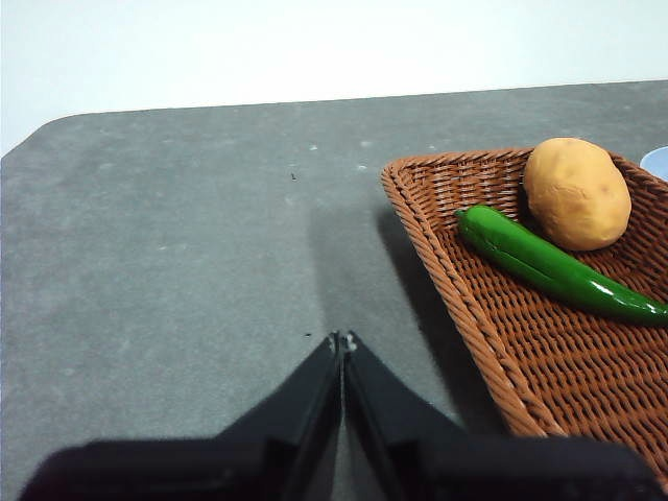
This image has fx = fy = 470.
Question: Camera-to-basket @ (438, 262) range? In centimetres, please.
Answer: Roughly 26.0 cm.

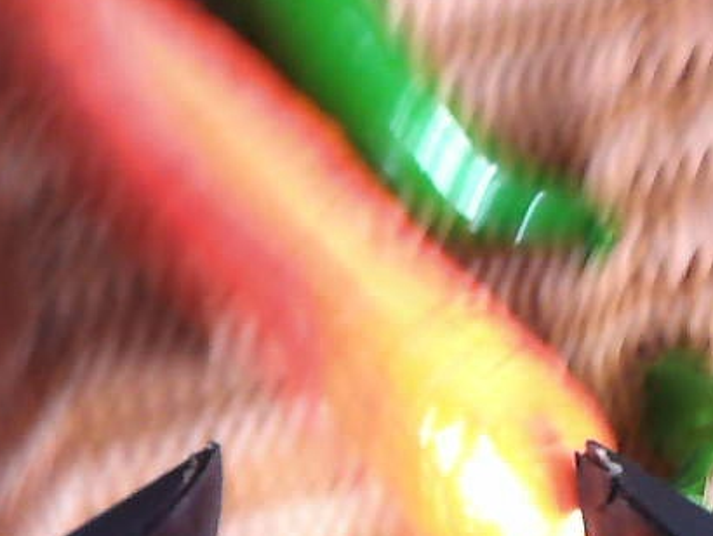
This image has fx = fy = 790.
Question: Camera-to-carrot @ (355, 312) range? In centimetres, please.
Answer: Roughly 13.5 cm.

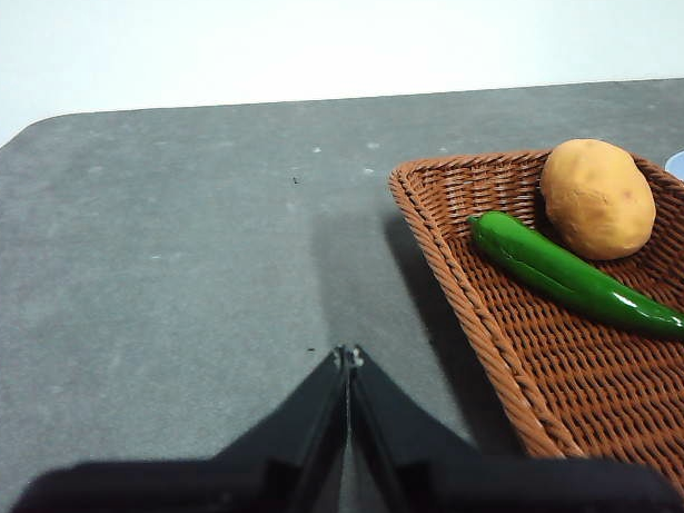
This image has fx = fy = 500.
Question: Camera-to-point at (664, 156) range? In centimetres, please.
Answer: Roughly 53.9 cm.

